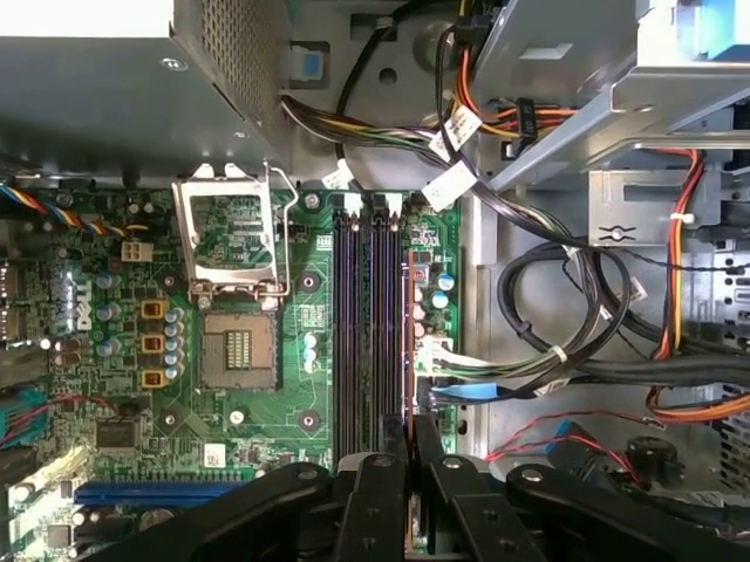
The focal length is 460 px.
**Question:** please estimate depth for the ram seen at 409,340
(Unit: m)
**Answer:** Roughly 0.24 m.

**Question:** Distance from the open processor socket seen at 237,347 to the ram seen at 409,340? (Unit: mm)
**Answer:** About 92 mm, straight-line.

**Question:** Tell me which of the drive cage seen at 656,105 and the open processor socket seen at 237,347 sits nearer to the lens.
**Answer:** Looks like the drive cage.

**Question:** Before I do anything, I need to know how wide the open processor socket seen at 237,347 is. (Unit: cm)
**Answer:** Approximately 4 cm.

